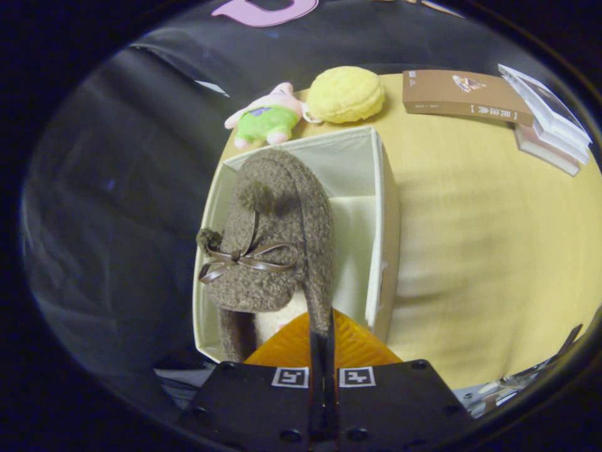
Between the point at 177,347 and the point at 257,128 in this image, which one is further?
the point at 177,347

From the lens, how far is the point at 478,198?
22.1cm

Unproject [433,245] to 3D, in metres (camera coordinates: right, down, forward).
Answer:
(0.189, 0.031, 0.250)

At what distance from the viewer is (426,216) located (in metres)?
0.27

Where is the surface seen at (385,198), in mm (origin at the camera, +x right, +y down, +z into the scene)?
(64, -24, 146)

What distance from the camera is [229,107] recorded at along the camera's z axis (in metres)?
0.71

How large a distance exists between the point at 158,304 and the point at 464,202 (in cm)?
79.5

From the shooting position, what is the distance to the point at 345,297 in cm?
28.9

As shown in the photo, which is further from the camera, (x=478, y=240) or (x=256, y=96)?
(x=256, y=96)

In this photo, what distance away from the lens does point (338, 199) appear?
0.34 metres

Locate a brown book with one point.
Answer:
(462, 94)

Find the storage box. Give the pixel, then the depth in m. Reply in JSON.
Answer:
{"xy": [380, 207], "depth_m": 0.137}

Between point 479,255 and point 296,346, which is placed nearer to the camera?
point 296,346

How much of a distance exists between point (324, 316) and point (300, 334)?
20 mm

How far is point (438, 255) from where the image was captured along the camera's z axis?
0.24 metres

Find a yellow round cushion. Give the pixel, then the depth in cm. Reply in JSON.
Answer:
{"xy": [346, 94], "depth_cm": 29.2}

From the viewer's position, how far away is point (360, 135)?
16.0 cm

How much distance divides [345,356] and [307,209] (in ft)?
0.33

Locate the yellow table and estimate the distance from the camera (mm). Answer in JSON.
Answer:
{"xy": [483, 251], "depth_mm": 202}

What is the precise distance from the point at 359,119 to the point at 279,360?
470 millimetres

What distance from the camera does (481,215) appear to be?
215 mm
